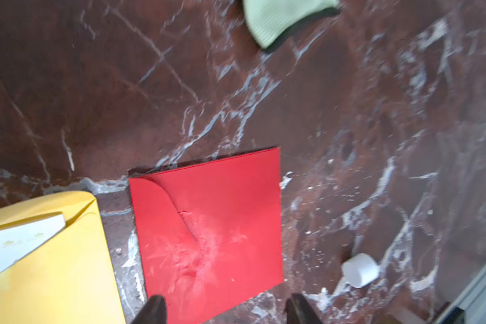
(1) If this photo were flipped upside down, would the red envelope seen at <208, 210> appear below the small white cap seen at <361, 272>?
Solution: Yes
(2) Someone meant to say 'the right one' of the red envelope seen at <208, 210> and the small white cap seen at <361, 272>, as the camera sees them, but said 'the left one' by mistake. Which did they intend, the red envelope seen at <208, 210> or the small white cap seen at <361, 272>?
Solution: The small white cap
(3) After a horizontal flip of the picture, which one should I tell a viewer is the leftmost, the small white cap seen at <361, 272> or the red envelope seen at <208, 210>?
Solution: The small white cap
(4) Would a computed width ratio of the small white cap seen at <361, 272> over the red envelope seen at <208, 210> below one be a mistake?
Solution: No
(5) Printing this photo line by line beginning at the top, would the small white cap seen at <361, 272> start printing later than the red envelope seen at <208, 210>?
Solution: Yes
